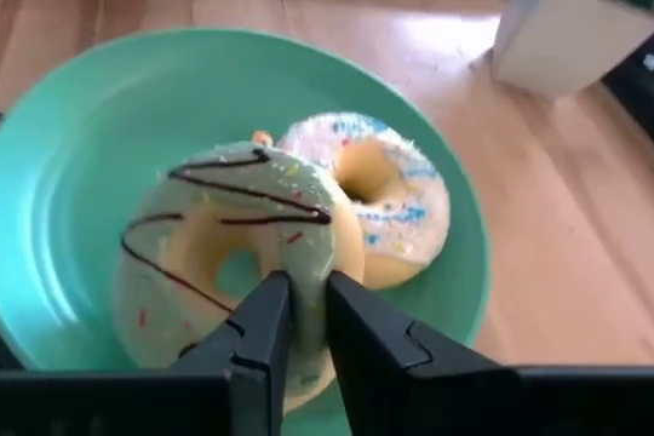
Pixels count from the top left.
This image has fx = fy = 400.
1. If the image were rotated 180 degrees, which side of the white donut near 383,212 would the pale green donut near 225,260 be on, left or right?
Right.
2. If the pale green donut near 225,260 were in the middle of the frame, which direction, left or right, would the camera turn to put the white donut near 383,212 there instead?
Right.
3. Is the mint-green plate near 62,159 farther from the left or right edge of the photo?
Right.
